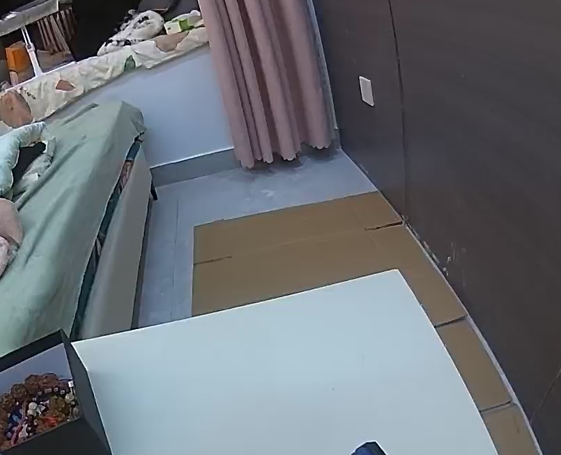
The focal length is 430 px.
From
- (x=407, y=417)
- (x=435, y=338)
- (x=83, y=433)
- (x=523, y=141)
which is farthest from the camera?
(x=523, y=141)

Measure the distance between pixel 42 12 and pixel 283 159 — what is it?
49.87 inches

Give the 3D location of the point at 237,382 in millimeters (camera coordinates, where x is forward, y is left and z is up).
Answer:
(345, 35, -131)

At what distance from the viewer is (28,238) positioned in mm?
674

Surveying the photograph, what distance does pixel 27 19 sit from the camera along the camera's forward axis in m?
1.507

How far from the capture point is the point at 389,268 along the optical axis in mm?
1168

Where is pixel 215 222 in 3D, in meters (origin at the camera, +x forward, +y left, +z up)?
(1.525, 0.229, 0.017)

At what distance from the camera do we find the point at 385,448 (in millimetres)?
273

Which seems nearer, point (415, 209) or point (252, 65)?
point (415, 209)

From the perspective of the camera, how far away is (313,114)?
69.06 inches

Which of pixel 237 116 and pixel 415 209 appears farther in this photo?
pixel 237 116

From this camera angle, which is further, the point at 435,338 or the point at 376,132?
the point at 376,132

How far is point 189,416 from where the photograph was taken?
0.319 metres

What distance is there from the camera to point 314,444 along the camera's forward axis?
0.933 feet

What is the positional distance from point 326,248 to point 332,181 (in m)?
0.461

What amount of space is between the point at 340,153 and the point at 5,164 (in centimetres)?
140.0

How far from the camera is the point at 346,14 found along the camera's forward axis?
133.6 cm

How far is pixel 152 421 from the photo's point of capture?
1.037ft

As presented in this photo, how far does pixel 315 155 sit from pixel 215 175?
0.457m

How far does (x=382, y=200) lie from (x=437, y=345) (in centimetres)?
118.8

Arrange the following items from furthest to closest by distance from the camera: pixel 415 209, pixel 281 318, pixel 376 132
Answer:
pixel 376 132 → pixel 415 209 → pixel 281 318

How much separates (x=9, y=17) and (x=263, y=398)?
6.456ft

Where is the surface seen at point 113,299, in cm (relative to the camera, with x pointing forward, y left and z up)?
(85.7, 35.4, -14.9)
